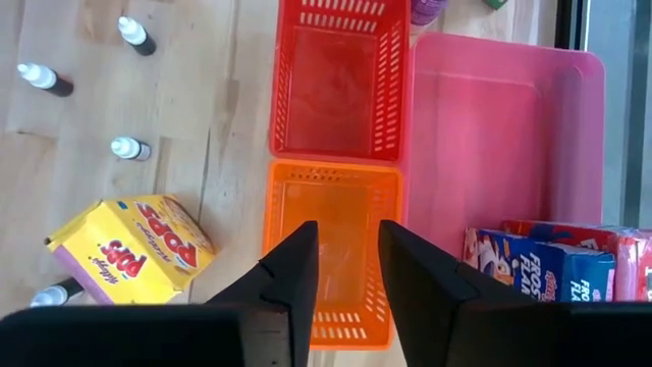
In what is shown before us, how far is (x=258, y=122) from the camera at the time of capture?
1.065 ft

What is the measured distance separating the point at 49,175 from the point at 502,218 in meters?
0.45

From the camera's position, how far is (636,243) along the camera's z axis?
0.761 ft

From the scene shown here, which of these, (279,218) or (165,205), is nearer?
(165,205)

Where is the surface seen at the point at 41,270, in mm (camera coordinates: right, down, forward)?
(-254, 78, 293)

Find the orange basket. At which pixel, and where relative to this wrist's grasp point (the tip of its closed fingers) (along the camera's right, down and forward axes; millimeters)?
[331,254], offset (-4, 52, 219)

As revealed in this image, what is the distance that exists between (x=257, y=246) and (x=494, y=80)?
0.997ft

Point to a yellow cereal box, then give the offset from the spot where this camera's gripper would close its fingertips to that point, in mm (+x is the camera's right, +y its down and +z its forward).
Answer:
(128, 248), offset (-123, 19, 80)

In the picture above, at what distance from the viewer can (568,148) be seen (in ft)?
1.09

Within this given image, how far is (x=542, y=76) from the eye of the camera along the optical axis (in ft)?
1.12

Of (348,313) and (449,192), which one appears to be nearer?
(348,313)

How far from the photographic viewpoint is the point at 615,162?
1.253 ft

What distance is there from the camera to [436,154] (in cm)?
34.7

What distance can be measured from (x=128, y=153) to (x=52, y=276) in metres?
0.14

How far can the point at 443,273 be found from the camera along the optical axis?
0.07 meters

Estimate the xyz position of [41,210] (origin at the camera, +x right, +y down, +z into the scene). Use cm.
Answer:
(-25.5, 2.5, 29.5)

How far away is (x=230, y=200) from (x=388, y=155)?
0.15m

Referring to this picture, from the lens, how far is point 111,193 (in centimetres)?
30.4

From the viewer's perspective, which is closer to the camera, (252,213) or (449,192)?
(252,213)
